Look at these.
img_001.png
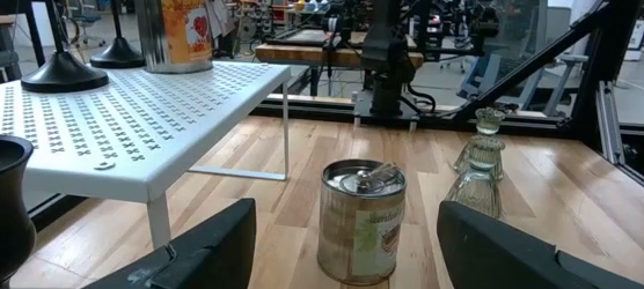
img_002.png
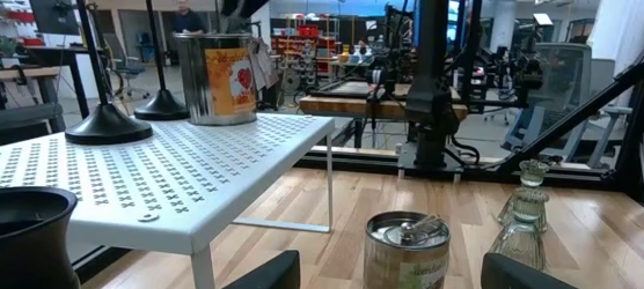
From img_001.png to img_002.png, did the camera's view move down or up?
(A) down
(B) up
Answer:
(B)
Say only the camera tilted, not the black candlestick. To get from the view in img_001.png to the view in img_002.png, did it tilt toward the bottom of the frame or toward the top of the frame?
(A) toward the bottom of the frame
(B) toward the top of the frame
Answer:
(B)
